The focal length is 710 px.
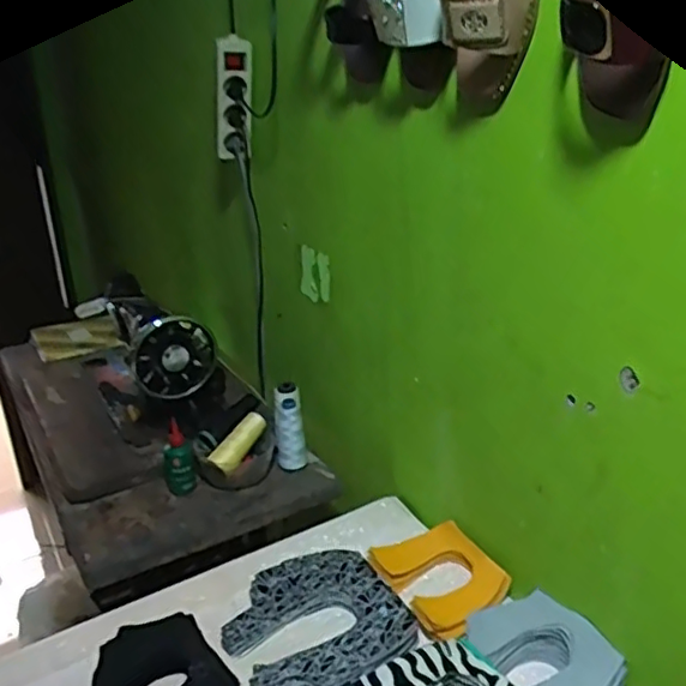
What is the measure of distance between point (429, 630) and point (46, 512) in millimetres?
1995

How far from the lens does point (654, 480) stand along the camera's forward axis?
624 millimetres

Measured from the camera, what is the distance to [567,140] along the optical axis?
59.2 cm

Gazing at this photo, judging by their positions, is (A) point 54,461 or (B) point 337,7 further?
(A) point 54,461

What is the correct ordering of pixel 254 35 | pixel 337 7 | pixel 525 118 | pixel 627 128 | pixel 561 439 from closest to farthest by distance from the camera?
pixel 627 128 → pixel 525 118 → pixel 561 439 → pixel 337 7 → pixel 254 35

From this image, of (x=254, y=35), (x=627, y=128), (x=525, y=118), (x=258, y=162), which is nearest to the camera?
(x=627, y=128)

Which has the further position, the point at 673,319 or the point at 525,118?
the point at 525,118

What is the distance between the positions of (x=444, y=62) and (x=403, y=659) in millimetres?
586

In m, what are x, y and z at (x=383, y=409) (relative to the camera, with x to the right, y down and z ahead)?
(0.058, 0.096, 1.021)

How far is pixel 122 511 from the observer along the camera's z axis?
1.01 metres

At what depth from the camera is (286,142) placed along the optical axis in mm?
1019

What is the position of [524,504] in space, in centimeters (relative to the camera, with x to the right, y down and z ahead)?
(20.2, 17.9, 78.8)

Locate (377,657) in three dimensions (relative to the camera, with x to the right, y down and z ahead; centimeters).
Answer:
(3.6, 32.8, 73.7)

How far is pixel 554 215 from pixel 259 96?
55.5cm

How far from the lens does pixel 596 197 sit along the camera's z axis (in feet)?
1.95

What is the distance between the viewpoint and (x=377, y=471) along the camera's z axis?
1057 millimetres

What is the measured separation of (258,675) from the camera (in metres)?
0.74

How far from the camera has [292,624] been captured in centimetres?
81.8

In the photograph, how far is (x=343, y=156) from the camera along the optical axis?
930 millimetres

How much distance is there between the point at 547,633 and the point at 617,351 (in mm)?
330

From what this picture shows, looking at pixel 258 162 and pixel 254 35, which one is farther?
pixel 258 162

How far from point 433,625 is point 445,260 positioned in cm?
40.5

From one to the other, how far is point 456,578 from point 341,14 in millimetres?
668
